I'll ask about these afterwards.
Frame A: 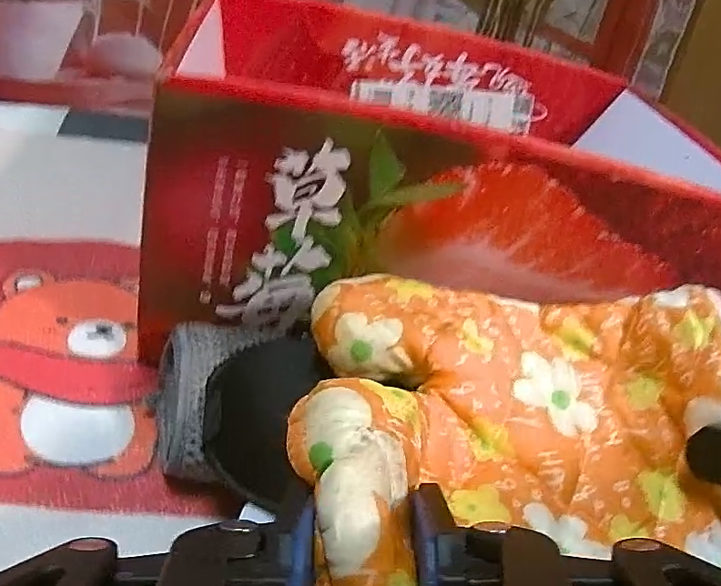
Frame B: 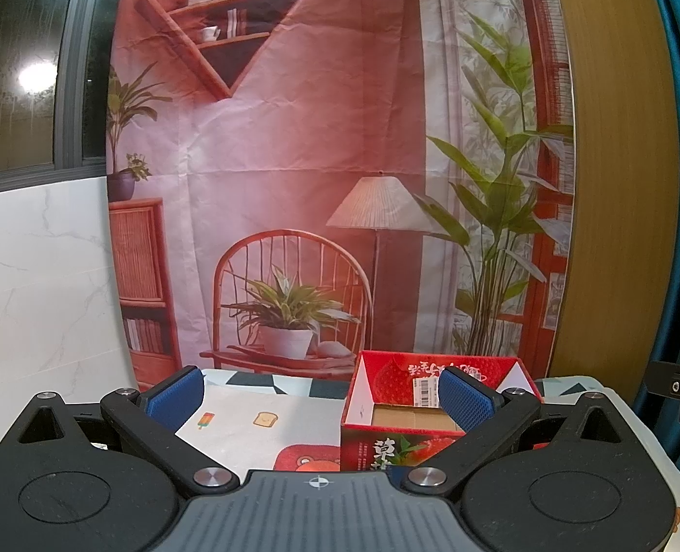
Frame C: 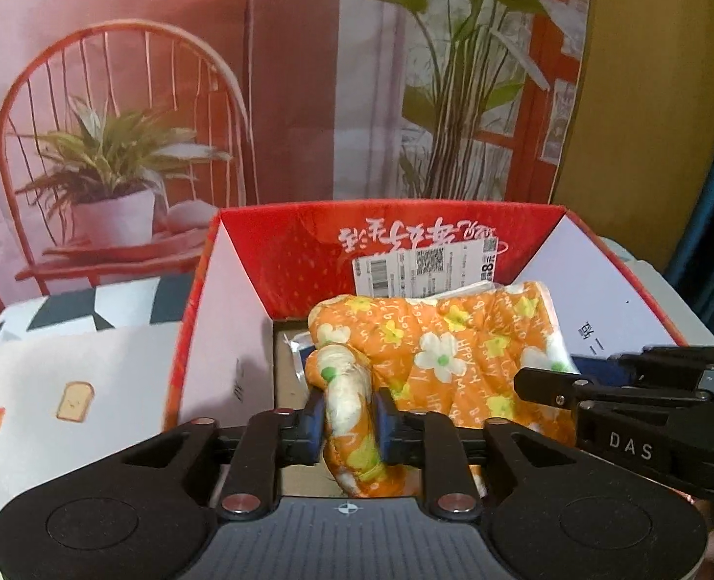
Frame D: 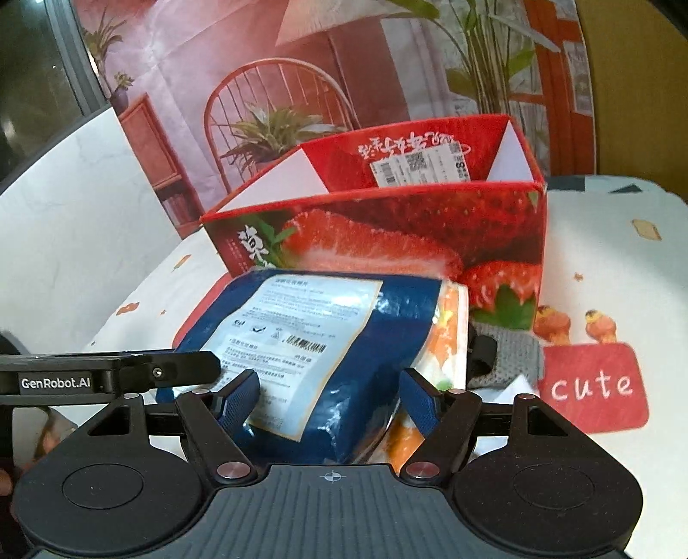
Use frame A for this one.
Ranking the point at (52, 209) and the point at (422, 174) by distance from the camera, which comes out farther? the point at (52, 209)
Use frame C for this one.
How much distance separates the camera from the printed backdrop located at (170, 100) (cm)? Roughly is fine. roughly 36 cm
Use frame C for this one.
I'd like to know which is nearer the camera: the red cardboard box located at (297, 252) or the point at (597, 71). the red cardboard box located at (297, 252)
